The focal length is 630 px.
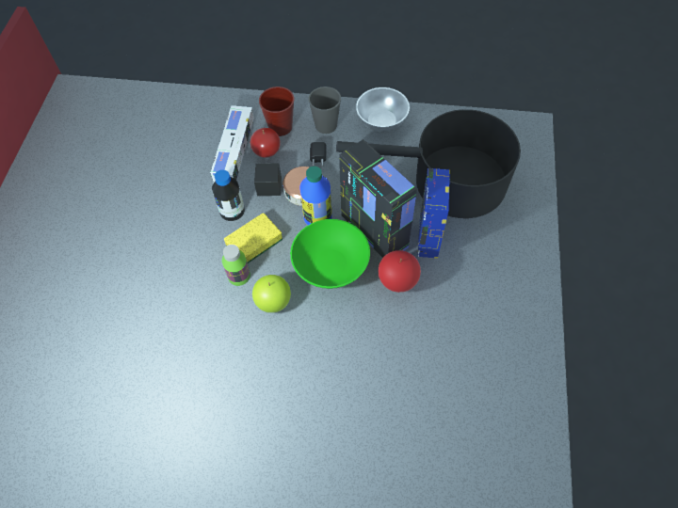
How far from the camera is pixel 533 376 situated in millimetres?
1129

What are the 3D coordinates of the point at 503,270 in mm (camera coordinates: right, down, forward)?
(324, 32, 1240)

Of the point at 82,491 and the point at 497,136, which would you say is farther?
the point at 497,136

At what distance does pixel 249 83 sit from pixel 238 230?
5.453 feet

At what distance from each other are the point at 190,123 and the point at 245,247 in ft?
1.294

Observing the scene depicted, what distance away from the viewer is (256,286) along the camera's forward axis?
45.96 inches

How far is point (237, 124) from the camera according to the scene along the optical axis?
1.403m

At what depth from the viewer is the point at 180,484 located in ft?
3.436

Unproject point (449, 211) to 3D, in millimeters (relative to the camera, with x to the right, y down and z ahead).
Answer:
(228, -88, 1292)

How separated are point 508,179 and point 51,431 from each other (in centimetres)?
96.8

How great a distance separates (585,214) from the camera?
7.764ft

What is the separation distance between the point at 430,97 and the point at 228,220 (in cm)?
162.6

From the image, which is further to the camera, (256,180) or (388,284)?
(256,180)

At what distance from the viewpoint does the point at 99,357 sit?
116.5 centimetres

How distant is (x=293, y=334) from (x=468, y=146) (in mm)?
581

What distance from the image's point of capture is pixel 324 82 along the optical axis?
2.748 meters

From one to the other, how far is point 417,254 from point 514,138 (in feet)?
1.005

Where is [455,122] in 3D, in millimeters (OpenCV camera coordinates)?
(247, -279, 1332)

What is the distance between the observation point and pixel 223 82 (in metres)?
2.763

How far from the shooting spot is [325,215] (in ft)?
4.169
